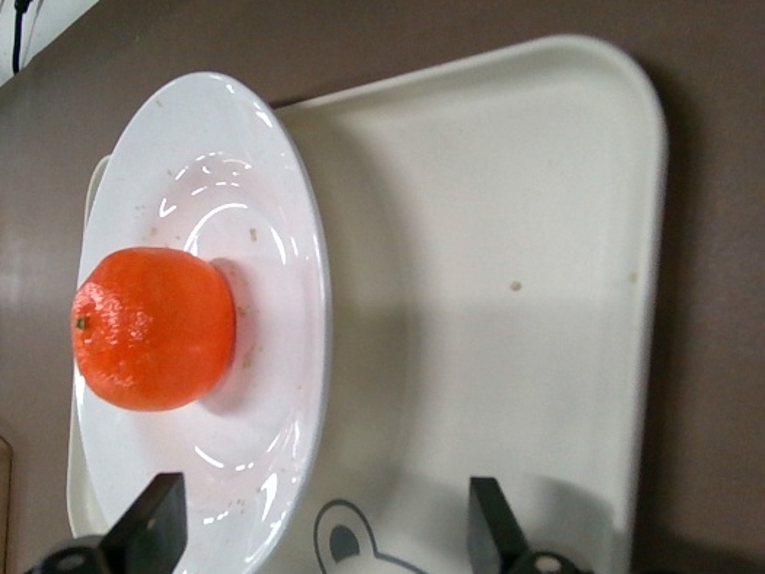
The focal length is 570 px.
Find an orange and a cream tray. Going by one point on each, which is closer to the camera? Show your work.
Orange: at (153, 328), depth: about 22.6 cm
Cream tray: at (510, 230), depth: about 16.9 cm
Compare the depths: 16.9 < 22.6
Answer: cream tray
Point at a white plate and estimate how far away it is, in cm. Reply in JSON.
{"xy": [212, 185], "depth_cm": 26.5}
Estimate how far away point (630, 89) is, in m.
0.147
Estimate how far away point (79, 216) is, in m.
0.432
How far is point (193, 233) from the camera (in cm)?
28.0
